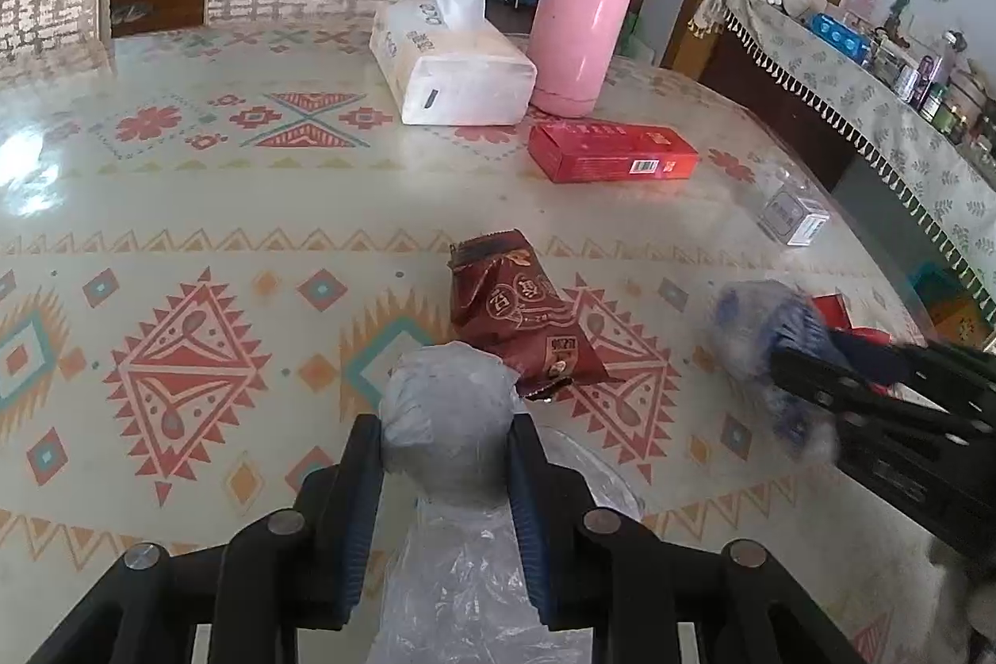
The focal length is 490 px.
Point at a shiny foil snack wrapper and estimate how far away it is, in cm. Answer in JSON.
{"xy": [516, 315], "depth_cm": 18.2}
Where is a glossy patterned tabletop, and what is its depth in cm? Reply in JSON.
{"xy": [52, 188], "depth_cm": 23.8}
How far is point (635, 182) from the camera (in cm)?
32.8
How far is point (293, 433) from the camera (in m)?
0.171
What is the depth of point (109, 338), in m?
0.180
